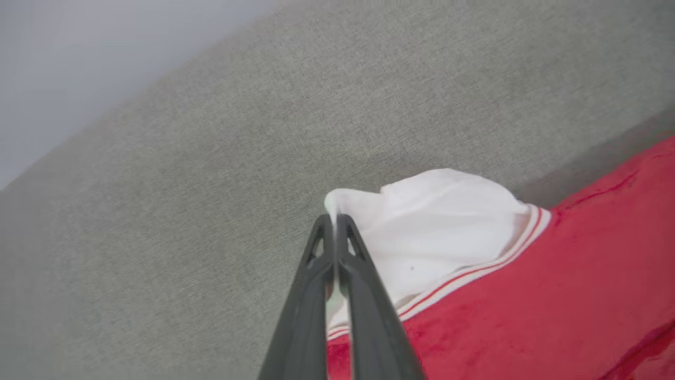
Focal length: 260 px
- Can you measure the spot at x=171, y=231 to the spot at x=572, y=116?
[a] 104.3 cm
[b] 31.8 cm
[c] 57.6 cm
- [b] 31.8 cm
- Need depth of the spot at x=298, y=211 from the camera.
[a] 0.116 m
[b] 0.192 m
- [b] 0.192 m
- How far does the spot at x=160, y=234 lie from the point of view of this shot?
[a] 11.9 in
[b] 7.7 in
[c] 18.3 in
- [b] 7.7 in
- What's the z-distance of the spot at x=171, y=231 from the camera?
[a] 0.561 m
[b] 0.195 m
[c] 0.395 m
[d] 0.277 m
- [b] 0.195 m
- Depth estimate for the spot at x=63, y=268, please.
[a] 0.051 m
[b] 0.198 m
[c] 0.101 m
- [b] 0.198 m
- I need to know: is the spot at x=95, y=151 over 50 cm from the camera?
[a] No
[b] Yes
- [a] No
